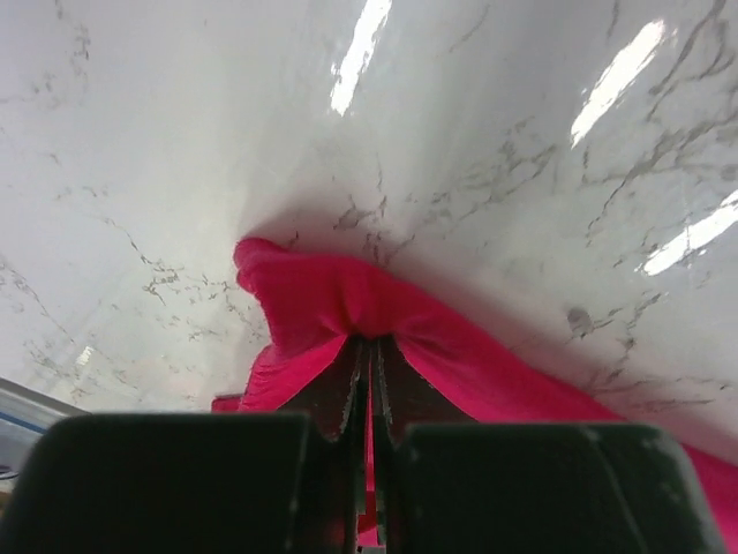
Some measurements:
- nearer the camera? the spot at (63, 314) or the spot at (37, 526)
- The spot at (37, 526)
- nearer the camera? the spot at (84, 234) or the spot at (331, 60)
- The spot at (331, 60)
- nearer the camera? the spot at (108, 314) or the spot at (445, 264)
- The spot at (445, 264)
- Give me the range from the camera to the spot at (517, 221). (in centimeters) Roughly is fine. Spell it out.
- Eleven centimetres
